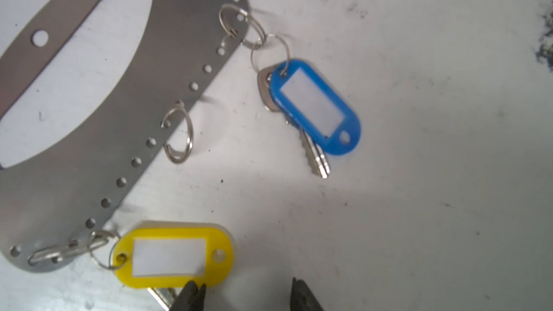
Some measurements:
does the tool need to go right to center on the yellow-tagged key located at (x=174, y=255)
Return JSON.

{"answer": false}

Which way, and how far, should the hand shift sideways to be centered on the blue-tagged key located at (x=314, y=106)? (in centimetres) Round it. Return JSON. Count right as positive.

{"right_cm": 3}

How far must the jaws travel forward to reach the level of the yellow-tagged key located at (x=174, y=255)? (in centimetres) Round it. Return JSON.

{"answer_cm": 1}

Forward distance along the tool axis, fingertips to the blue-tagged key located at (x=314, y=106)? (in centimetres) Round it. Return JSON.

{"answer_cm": 4}

